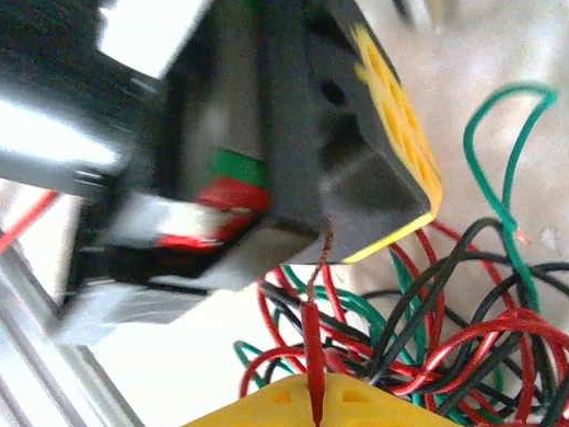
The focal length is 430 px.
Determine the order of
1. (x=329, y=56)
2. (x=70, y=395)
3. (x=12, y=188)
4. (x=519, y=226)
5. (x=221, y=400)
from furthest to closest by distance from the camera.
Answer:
1. (x=12, y=188)
2. (x=70, y=395)
3. (x=221, y=400)
4. (x=519, y=226)
5. (x=329, y=56)

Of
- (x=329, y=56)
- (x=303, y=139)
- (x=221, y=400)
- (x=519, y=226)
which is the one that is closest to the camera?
(x=303, y=139)

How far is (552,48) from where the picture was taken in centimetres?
16.8

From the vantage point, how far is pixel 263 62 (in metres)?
0.07

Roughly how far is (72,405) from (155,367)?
0.06 meters

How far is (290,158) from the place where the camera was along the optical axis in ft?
0.21

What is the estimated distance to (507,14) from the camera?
17.5cm

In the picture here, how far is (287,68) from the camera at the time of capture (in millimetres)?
72

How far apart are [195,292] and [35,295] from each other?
0.721 feet

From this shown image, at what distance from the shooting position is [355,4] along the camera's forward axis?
10.8 cm

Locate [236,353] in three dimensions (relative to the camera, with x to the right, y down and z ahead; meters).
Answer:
(-0.022, 0.065, 0.199)

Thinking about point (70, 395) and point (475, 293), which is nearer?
point (475, 293)

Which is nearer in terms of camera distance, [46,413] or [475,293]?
[475,293]

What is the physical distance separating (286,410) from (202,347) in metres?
0.14

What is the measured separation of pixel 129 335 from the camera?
0.22 meters

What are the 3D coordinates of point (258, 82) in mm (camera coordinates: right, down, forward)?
(-4, -20, 67)

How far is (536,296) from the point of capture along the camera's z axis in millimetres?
154

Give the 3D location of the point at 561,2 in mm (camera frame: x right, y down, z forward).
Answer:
(111, -84, 168)

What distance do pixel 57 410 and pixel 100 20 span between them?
0.773ft

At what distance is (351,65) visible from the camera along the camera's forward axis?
9.2 centimetres

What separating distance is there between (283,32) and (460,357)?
0.400 feet

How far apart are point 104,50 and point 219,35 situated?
0.054 ft

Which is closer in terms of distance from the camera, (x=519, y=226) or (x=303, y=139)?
(x=303, y=139)
